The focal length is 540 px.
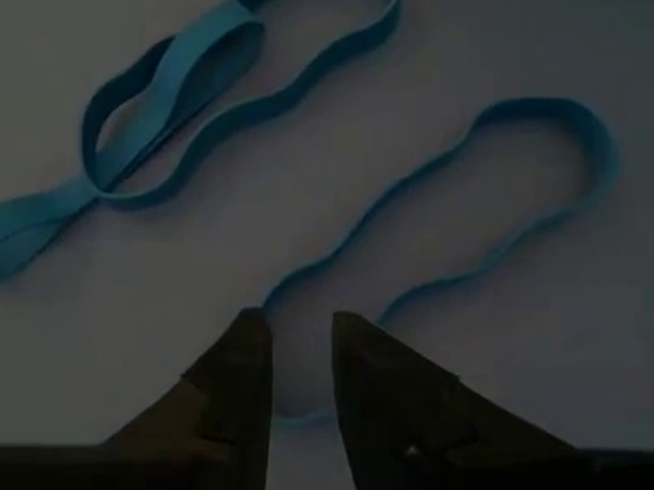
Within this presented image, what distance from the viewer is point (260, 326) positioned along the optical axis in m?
0.097

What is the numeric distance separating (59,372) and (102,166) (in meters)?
0.083

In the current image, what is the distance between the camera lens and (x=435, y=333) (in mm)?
193

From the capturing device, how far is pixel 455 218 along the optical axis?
0.203 metres

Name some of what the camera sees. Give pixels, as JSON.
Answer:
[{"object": "thin teal band", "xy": [454, 214]}]

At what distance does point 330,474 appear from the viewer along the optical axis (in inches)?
7.18

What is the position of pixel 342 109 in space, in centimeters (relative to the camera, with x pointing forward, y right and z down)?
(21.8, 0.5, -5.4)

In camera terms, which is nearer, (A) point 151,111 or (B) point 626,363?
(B) point 626,363

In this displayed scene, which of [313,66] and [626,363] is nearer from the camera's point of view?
[626,363]

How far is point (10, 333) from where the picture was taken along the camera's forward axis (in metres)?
0.199

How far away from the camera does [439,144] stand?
0.212 m

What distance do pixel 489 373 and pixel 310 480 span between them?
70 mm

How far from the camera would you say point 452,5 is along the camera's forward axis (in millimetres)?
227

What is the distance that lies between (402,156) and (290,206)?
47 millimetres

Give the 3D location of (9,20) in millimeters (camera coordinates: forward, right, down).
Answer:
(240, -151, -107)

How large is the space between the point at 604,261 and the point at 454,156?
62mm

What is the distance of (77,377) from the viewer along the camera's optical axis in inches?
7.63
